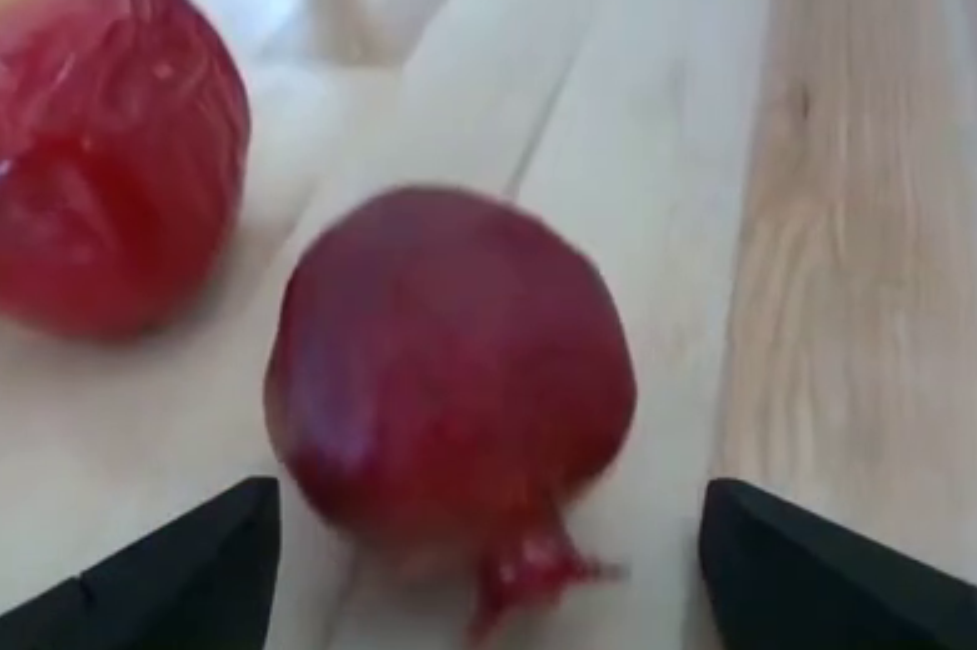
- The arm must reach the maroon pomegranate, starting from the red fruit located at (58,133); which direction across the image is that, left or right?
= right
- Would a leftward sideways sweep of the gripper, in the camera's view, be the direction that could clip the red fruit located at (58,133)?
= yes
